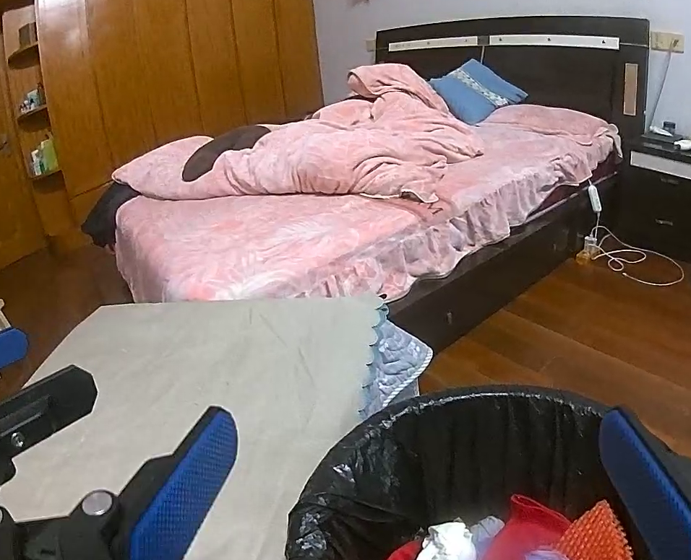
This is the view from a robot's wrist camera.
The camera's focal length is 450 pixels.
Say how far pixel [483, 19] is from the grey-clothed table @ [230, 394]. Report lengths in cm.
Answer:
248.5 centimetres
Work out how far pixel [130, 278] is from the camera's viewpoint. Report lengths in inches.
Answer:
Depth: 62.3 inches.
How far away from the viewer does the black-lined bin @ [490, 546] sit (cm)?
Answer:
Depth: 35.1 centimetres.
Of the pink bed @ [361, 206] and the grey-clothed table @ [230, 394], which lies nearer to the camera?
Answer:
Should be the grey-clothed table.
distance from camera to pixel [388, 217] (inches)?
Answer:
43.3 inches or so.
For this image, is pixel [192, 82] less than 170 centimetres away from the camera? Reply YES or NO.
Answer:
NO.
